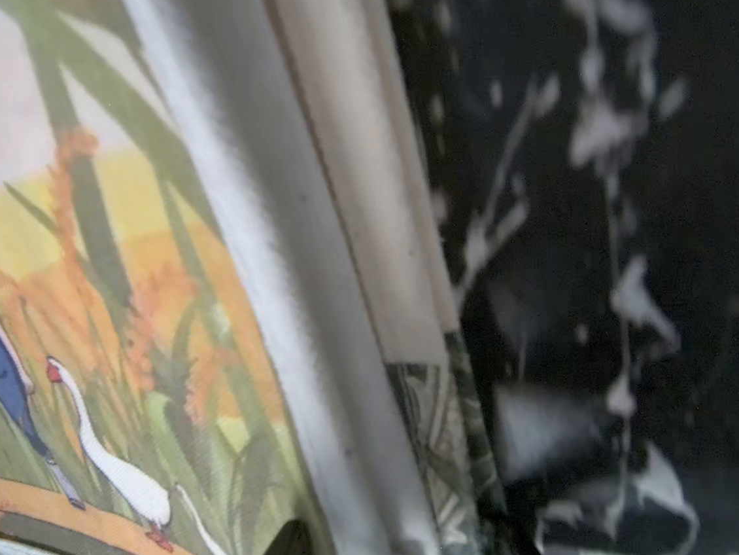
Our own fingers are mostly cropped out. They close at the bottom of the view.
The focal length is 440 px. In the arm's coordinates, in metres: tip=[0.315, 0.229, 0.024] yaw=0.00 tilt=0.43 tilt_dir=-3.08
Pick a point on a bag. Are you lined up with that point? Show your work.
Bag: at (31, 232)
Where the gripper would land: (405, 541)
Gap right in the image ≈ -0.094 m
Gap up in the image ≈ 0.052 m
Image right, in the arm's axes = (cos(yaw), sin(yaw)) = (cos(0.00), sin(0.00)) = (1.000, 0.000)
Image up, in the arm's axes = (-sin(yaw), cos(yaw)) = (0.000, 1.000)
Move = gap right × image right + gap up × image up = -0.094 × (1.000, 0.000) + 0.052 × (0.000, 1.000) = (-0.094, 0.052) m
Target = tip + move = (0.315, 0.229) + (-0.094, 0.052) = (0.221, 0.281) m
Distance to move = √((-0.094)² + 0.052²) = 0.107 m
Lined up (within 0.02 m)? 0.107 ≥ 0.02, so no
